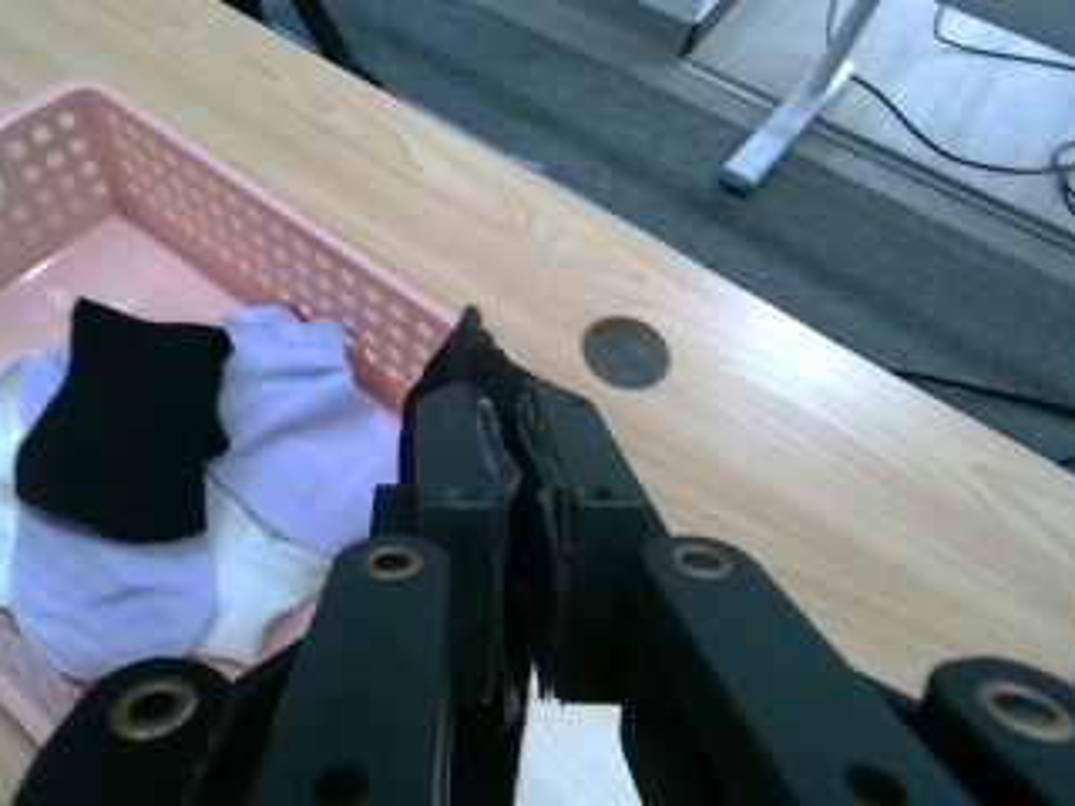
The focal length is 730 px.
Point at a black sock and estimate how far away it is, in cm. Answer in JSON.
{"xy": [122, 441], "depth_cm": 31.7}
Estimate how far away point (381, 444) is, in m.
0.36
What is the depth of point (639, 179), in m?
1.33
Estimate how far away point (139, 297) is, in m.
0.41
